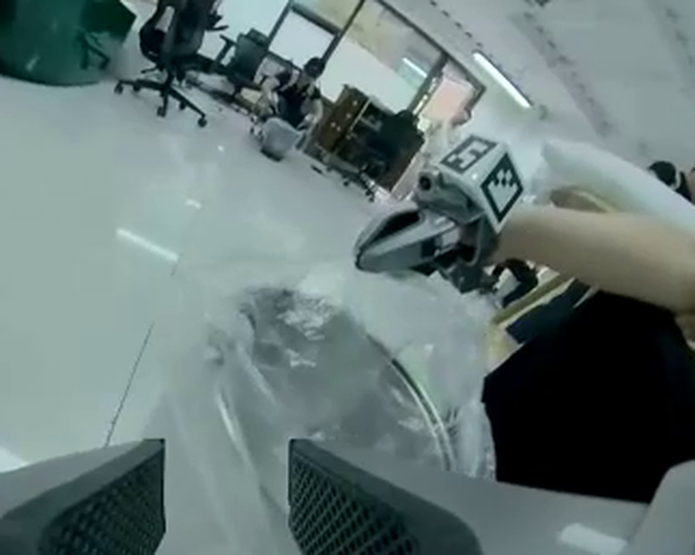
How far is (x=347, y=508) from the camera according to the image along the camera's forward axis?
7.1 centimetres

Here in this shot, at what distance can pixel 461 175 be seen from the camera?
33.8 centimetres

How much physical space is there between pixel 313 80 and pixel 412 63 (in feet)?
10.70

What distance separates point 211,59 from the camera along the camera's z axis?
1798mm

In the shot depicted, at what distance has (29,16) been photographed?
77.4 centimetres

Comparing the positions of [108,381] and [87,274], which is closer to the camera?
[108,381]

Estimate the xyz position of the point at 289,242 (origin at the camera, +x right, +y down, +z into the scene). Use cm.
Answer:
(-23.1, -14.7, 132.8)

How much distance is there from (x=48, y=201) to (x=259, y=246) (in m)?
0.69

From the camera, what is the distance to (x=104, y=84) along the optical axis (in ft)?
5.32

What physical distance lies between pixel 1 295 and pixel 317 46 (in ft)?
18.24

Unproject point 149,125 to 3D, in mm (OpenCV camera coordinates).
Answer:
(-1009, -860, 1447)

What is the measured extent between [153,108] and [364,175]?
319.1 cm

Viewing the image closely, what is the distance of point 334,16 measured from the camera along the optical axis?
14.510 ft

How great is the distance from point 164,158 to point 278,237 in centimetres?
62.2

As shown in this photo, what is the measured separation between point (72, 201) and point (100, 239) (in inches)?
6.62

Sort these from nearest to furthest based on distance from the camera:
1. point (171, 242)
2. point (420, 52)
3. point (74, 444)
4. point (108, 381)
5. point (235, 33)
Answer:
point (74, 444) → point (108, 381) → point (171, 242) → point (235, 33) → point (420, 52)

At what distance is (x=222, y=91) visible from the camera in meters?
4.12

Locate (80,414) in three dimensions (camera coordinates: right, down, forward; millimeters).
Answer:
(-342, 191, 313)

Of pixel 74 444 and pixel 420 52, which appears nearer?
pixel 74 444

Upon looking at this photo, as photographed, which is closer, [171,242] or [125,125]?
[171,242]

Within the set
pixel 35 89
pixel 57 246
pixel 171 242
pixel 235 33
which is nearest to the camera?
pixel 57 246

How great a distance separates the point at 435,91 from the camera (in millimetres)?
5522

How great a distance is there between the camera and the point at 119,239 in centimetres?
62.8
